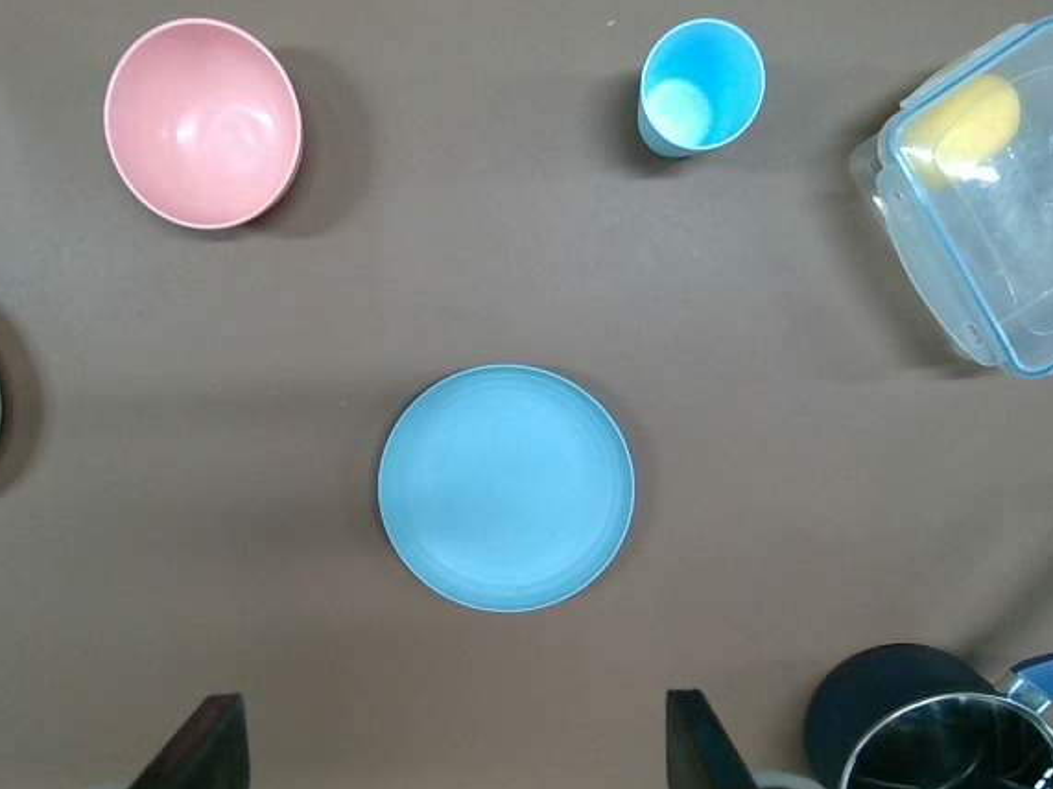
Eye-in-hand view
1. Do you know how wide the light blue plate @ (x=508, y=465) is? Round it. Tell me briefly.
About 8 in.
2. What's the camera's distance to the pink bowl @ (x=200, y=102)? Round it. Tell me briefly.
Estimated at 20 in.
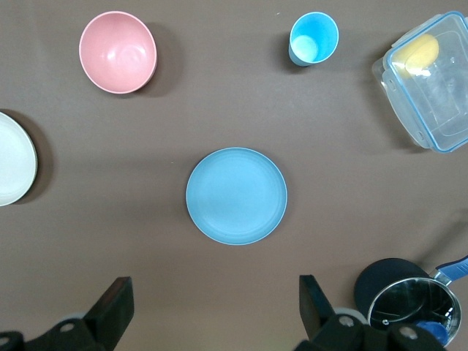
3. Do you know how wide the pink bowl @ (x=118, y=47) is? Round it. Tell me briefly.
About 5 in.
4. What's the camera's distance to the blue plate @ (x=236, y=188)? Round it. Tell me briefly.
Estimated at 23 in.
